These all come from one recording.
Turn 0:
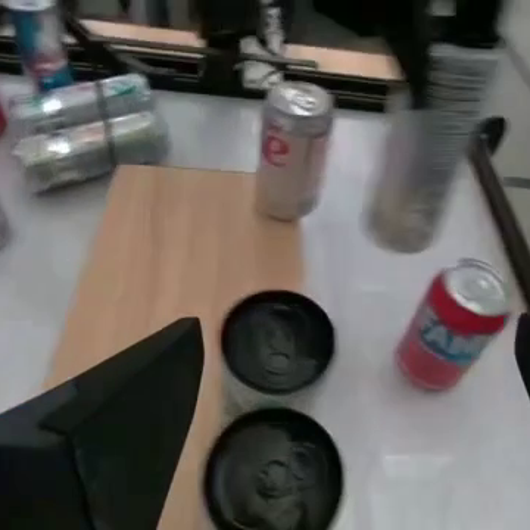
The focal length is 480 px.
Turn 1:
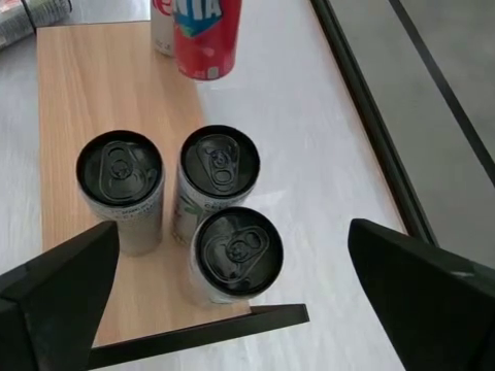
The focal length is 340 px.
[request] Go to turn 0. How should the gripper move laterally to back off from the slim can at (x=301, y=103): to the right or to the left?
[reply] right
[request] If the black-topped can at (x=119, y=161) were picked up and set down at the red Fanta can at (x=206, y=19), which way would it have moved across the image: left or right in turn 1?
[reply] right
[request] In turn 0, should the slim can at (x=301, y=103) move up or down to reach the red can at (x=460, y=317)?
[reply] down
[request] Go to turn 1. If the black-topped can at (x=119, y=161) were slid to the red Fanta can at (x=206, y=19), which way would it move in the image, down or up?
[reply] up
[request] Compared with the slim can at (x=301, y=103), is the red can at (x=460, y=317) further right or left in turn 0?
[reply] right
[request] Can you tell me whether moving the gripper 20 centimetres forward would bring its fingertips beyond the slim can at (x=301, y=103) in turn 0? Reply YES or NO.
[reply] NO
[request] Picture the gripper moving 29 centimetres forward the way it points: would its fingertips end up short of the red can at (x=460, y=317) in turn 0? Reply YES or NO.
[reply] NO
